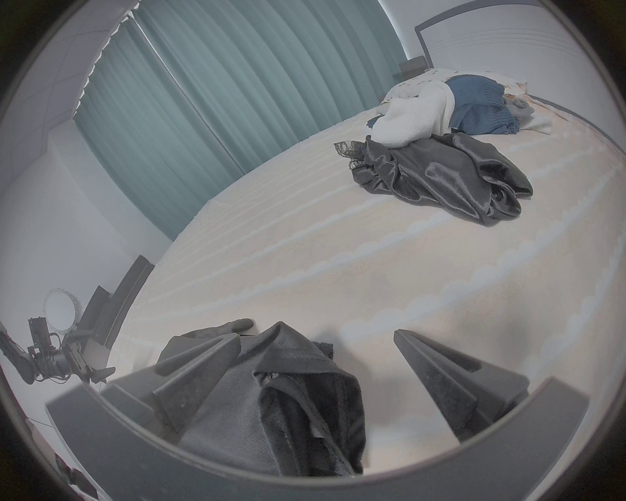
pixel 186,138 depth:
115.4 centimeters
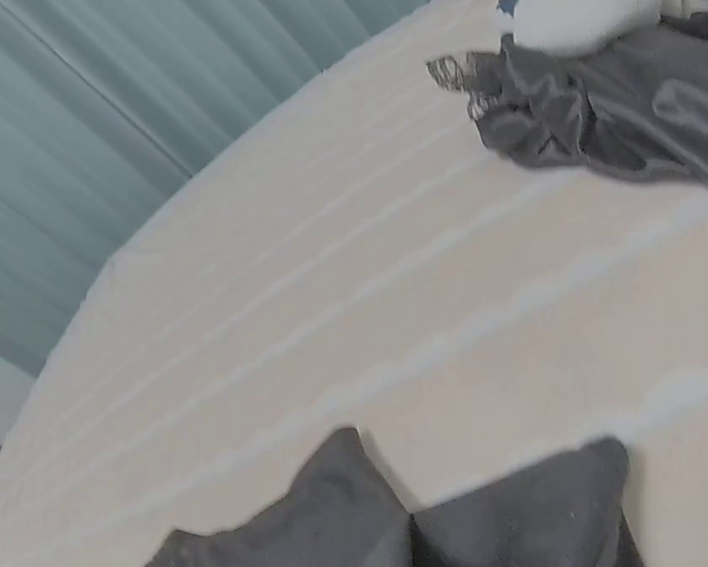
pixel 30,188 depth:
156.8 centimeters
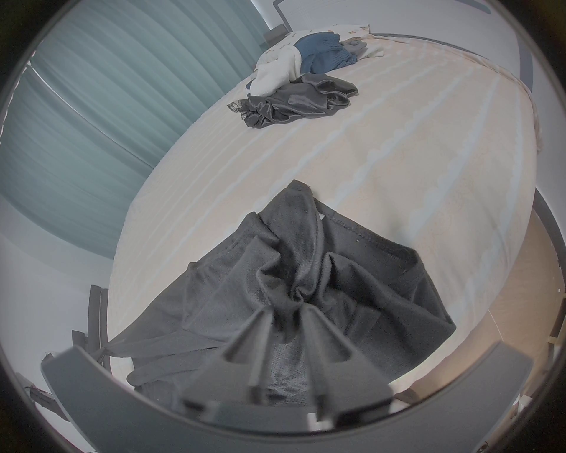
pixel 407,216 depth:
11.1 centimeters
